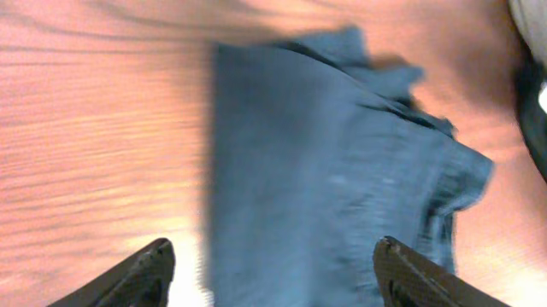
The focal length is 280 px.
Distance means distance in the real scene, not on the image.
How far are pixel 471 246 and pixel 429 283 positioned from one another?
343mm

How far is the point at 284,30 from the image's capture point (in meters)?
0.302

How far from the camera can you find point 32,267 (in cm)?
24.3

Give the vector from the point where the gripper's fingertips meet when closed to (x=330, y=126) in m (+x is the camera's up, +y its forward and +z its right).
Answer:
(0.060, 0.172, 0.053)

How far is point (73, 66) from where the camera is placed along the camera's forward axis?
0.850 feet

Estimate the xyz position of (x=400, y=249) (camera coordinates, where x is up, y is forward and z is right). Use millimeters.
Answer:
(-29, 84, 38)

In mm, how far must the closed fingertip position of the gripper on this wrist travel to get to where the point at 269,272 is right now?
176

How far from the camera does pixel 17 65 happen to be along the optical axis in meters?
0.250

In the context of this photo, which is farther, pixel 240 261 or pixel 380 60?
pixel 380 60

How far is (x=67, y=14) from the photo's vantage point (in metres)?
0.260

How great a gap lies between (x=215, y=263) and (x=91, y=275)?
0.113 metres

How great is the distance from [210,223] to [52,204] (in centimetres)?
14.2

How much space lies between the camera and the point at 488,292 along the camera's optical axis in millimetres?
333

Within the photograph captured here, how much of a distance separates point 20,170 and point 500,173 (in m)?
0.522

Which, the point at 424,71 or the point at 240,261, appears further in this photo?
the point at 424,71

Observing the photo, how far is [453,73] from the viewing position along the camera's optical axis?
343 millimetres

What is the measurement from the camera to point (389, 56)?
0.326m

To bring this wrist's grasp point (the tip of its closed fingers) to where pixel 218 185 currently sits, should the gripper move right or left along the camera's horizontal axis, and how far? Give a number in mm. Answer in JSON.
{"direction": "left", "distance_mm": 54}

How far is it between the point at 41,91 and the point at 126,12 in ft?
0.358

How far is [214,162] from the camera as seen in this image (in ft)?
0.896

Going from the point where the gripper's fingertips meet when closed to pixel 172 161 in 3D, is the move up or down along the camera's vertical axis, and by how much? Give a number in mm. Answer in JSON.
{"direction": "up", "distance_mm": 26}

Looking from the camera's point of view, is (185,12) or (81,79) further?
(185,12)

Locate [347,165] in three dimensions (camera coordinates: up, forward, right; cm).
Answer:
(-1.1, 27.0, 7.0)

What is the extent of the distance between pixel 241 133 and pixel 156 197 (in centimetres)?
10.2

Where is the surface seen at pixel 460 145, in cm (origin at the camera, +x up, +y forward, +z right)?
(0.8, 26.4, 17.7)
